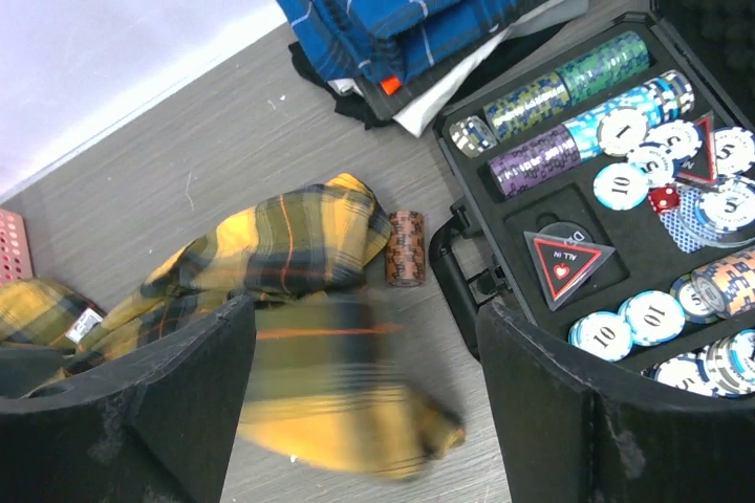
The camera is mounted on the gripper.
Q1. Along the approach vector, what's the offset from the TCP to the plaid cloth near 374,39?
A: 47 cm
B: 26 cm
A1. B: 26 cm

